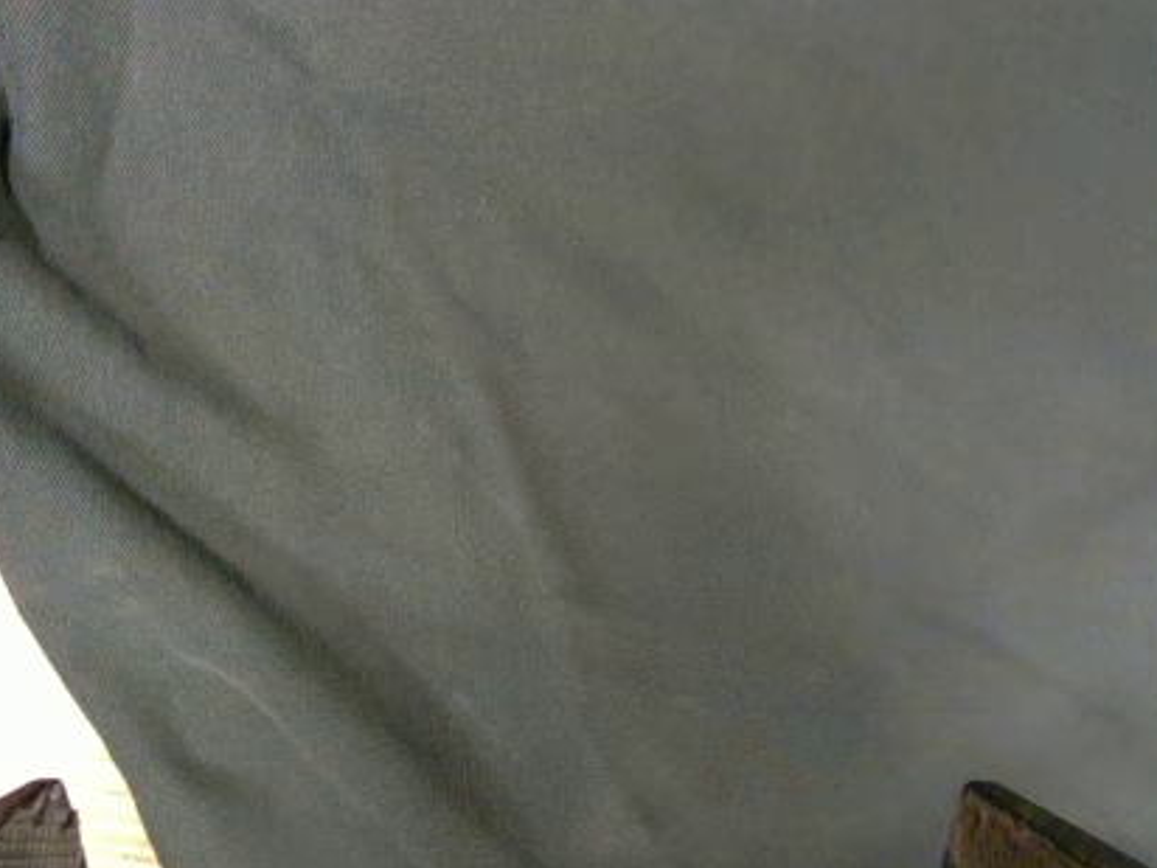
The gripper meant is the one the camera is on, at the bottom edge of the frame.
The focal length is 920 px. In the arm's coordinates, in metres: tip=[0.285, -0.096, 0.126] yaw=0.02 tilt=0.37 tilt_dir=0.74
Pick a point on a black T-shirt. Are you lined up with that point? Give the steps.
Black T-shirt: at (672, 419)
Where the gripper would land: (363, 527)
Error right in the picture ≈ 0.083 m
Error up in the picture ≈ 0.024 m
Picture right, in the arm's axes = (cos(yaw), sin(yaw)) = (cos(0.02), sin(0.02)) = (1.000, 0.020)
Picture up, in the arm's axes = (-sin(yaw), cos(yaw)) = (-0.020, 1.000)
Move = error right × picture right + error up × picture up = 0.083 × (1.000, 0.020) + 0.024 × (-0.020, 1.000) = (0.083, 0.026) m
New position = tip + move = (0.285, -0.096) + (0.083, 0.026) = (0.368, -0.070) m
Distance to move = √(0.083² + 0.026²) = 0.087 m
Lined up (within 0.02 m)? 0.087 ≥ 0.02, so no
